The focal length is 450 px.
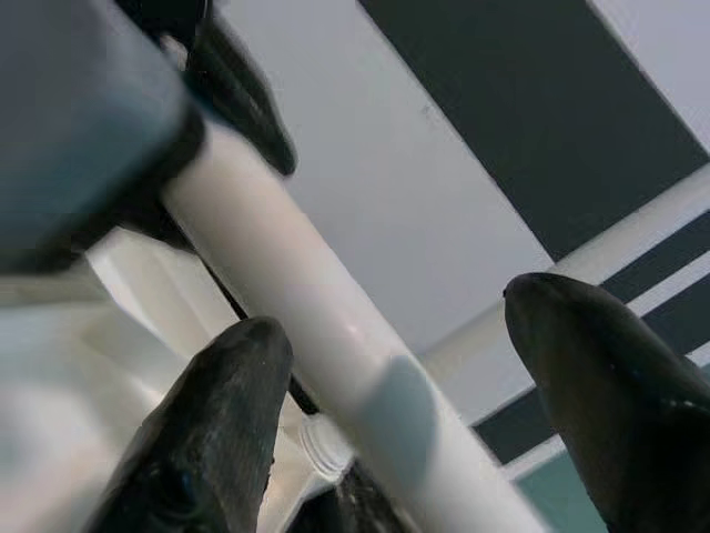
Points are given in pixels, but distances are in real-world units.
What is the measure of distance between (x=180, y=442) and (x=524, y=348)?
7.2 cm

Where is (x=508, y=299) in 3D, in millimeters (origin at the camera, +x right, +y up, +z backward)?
(36, -9, -106)

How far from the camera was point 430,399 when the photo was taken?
112mm

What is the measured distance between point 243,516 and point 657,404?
61 millimetres

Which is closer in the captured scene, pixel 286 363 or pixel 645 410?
pixel 645 410

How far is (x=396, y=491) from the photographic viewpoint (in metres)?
0.11

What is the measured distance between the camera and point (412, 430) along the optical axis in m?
0.11

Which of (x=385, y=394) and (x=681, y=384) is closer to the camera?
(x=681, y=384)

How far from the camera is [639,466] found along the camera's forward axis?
60mm

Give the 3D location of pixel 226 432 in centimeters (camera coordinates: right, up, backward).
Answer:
(-1.8, -2.4, -6.4)

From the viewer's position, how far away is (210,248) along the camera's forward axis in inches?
4.65

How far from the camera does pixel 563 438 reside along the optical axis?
0.09 m

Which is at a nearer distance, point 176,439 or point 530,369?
point 176,439

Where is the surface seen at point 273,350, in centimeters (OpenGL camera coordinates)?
(-1.7, -1.8, -9.1)

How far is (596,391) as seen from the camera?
2.65 inches

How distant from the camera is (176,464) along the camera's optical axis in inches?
2.22

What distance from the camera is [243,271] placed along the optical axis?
116 millimetres

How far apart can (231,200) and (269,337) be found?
1.66 inches

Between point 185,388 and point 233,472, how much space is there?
15mm
